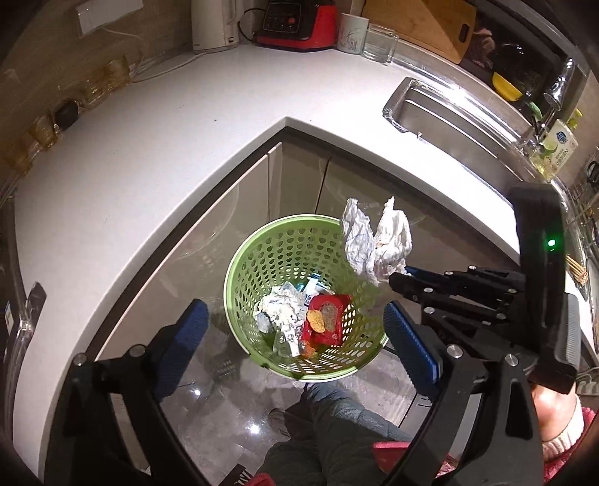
Is the balled tissue at column 278, row 311 nearer than 320 mm to the camera or not? No
Estimate how far from the lens the white countertop at column 150, row 156 is. Around 233 mm
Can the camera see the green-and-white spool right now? No
Where in the image do you see a red snack wrapper, and how far from the camera (in mm)? column 328, row 317, 487 mm
